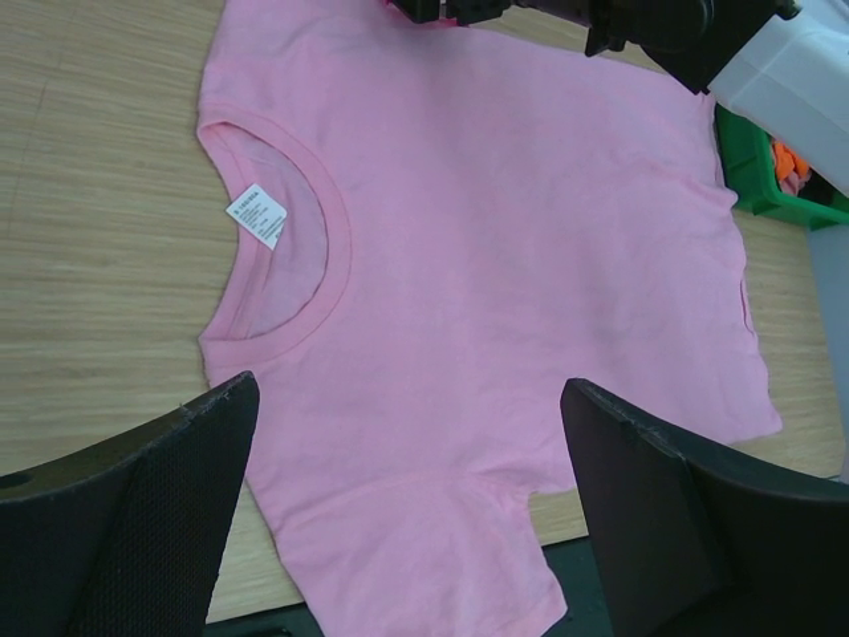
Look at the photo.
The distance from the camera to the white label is 36.9 centimetres.
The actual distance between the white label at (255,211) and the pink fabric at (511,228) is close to 23.2 centimetres.
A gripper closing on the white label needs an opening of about 3.7 centimetres.
